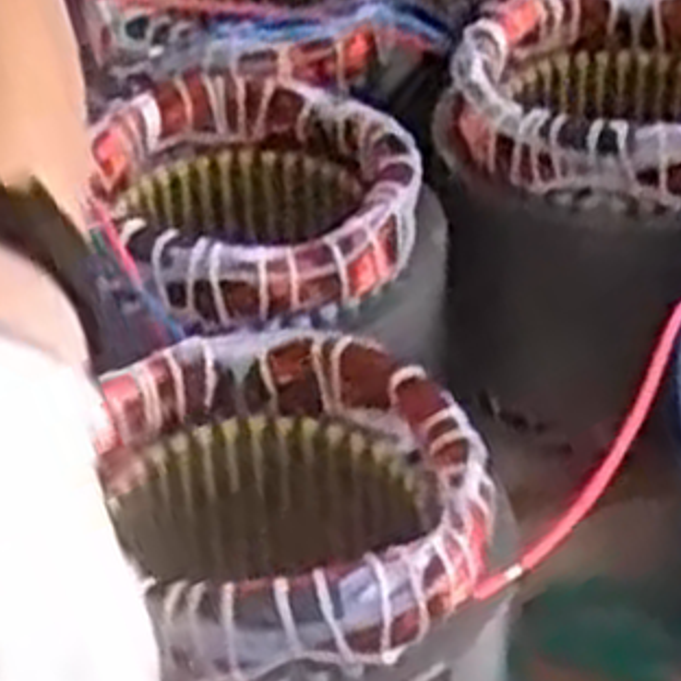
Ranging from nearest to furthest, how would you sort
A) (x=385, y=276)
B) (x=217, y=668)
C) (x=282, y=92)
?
1. (x=217, y=668)
2. (x=385, y=276)
3. (x=282, y=92)

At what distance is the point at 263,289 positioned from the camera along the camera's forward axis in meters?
0.61

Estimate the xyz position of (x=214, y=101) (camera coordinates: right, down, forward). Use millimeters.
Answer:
(-51, -97, 716)

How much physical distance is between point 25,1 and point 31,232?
13.0cm

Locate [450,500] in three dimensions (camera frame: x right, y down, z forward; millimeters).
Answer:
(33, 48, 516)

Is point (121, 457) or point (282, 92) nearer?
point (121, 457)

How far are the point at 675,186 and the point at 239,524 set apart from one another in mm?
223

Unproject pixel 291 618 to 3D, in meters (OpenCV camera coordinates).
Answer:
(-0.014, 0.078, 0.476)

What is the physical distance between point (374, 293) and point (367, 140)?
0.07 metres

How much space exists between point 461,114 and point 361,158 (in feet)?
0.19

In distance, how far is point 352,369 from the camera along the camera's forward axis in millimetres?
570

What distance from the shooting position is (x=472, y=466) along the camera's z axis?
52.3 centimetres

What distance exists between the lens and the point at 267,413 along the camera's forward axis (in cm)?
58.6

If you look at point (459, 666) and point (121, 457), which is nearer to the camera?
point (459, 666)

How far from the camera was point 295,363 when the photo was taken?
579 millimetres

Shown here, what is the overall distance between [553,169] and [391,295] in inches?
3.40

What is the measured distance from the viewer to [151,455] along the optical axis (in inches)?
22.54

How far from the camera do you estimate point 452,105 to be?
2.386 feet

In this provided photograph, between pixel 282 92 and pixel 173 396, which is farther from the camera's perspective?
pixel 282 92

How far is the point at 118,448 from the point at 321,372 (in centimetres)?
7.2

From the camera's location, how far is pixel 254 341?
57.6 cm

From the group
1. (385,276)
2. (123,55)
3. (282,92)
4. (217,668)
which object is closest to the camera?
(217,668)

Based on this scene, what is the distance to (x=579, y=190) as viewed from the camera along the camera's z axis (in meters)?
0.68
